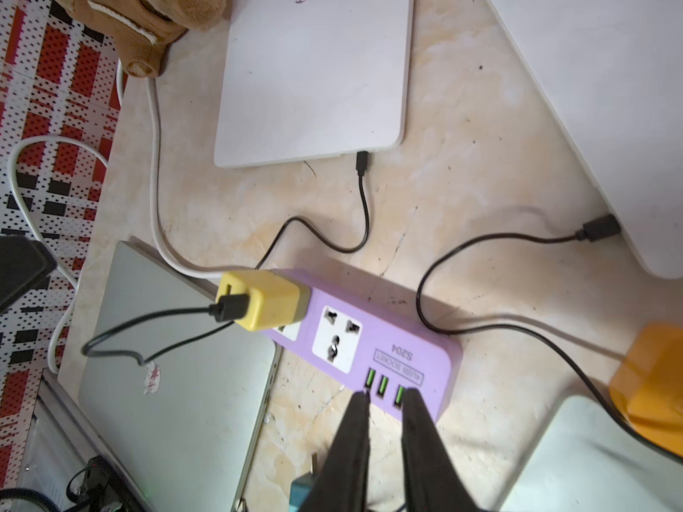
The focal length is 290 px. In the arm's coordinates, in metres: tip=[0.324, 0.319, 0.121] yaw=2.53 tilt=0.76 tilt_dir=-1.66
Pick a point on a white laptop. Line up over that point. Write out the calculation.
White laptop: at (315, 80)
Spot straight below the gripper: (442, 369)
Error right in the picture ≈ -0.105 m
Error up in the picture ≈ 0.214 m
Picture right, in the arm's axes = (cos(yaw), sin(yaw)) = (cos(2.53), sin(2.53)) = (-0.819, 0.574)
Picture up, in the arm's axes = (-sin(yaw), cos(yaw)) = (-0.574, -0.819)
Move = error right · picture right + error up · picture up = -0.105 · (-0.819, 0.574) + 0.214 · (-0.574, -0.819) = (-0.037, -0.236) m
New position = tip + move = (0.324, 0.319) + (-0.037, -0.236) = (0.287, 0.083) m
Distance to move = √((-0.037)² + (-0.236)²) = 0.239 m
Already lined up (within 0.02 m)? 0.239 ≥ 0.02, so no
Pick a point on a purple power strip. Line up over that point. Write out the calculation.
Purple power strip: at (351, 336)
Spot straight below the gripper: (442, 369)
Error right in the picture ≈ -0.061 m
Error up in the picture ≈ 0.014 m
Picture right, in the arm's axes = (cos(yaw), sin(yaw)) = (cos(2.53), sin(2.53)) = (-0.819, 0.574)
Picture up, in the arm's axes = (-sin(yaw), cos(yaw)) = (-0.574, -0.819)
Move = error right · picture right + error up · picture up = -0.061 · (-0.819, 0.574) + 0.014 · (-0.574, -0.819) = (0.042, -0.046) m
New position = tip + move = (0.324, 0.319) + (0.042, -0.046) = (0.366, 0.273) m
Distance to move = √(0.042² + (-0.046)²) = 0.062 m
Already lined up (within 0.02 m)? 0.062 ≥ 0.02, so no
